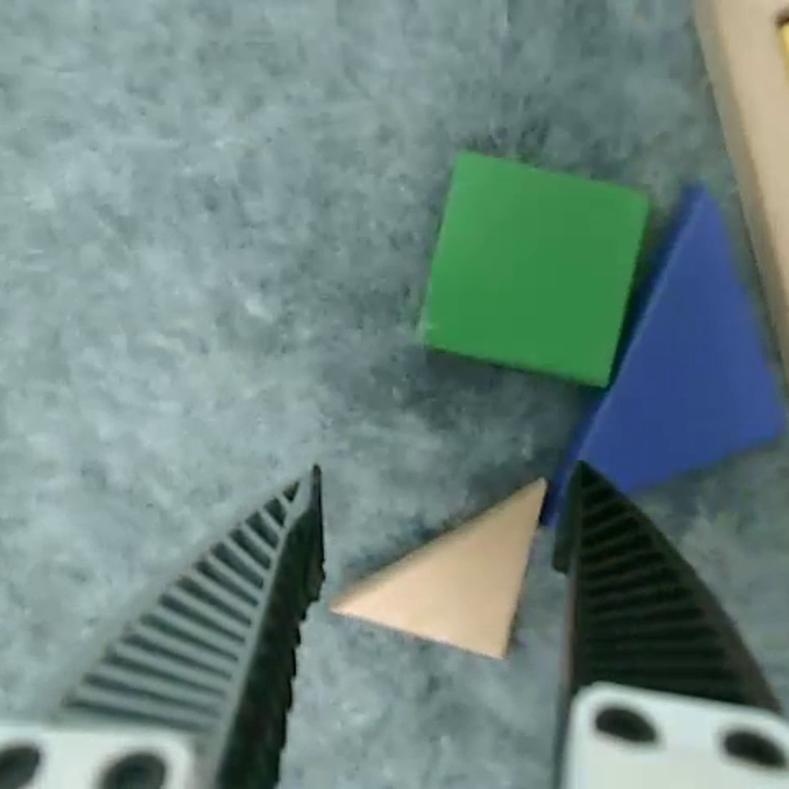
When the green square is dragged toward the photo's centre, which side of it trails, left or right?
Right

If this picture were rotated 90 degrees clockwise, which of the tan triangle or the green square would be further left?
The tan triangle

